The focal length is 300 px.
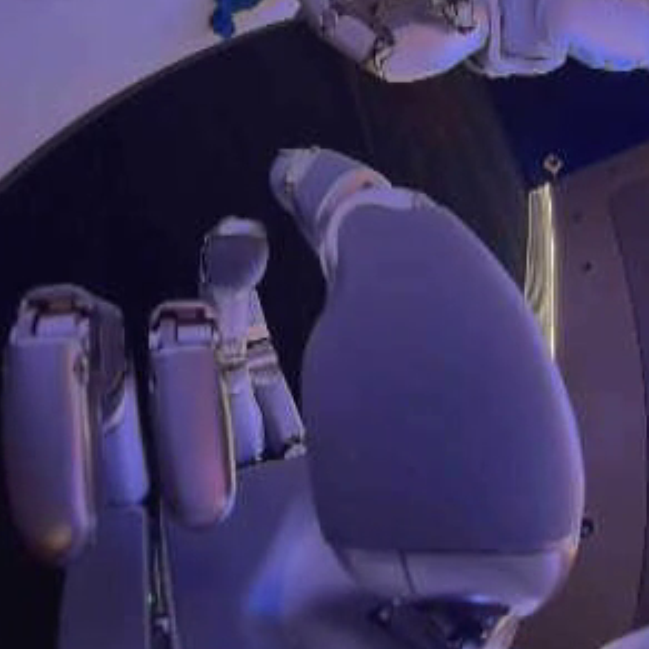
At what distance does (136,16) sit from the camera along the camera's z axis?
0.127m

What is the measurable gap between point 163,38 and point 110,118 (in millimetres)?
69

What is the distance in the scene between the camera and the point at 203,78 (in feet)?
0.773

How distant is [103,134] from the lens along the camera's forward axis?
17.9cm

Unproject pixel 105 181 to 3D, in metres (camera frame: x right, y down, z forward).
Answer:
(-0.176, -0.088, 0.188)

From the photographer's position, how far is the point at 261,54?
0.925 ft

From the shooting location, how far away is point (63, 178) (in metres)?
0.163

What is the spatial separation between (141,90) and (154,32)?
0.176 feet

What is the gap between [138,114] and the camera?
0.198 meters

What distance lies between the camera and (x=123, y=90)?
17.8 centimetres

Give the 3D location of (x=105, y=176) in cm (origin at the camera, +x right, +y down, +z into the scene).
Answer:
(-17.7, -9.1, 18.7)

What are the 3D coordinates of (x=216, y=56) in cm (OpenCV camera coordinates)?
(-11.0, -21.8, 24.1)

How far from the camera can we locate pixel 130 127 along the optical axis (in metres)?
0.195

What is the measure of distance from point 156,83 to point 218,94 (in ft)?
0.219

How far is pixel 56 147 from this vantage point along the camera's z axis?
0.152 metres
